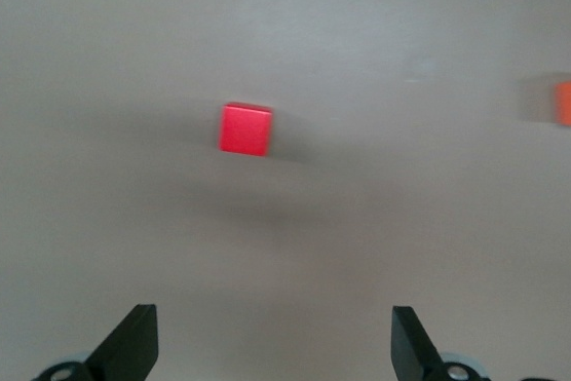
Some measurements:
Query: I'm wondering whether the red block seen at x=246, y=123 is less wide than 10 cm. Reply YES or NO.
Result: YES
Query: Quick one: depth of the red block seen at x=246, y=123?
Result: The camera is 42.3 cm from the red block seen at x=246, y=123.
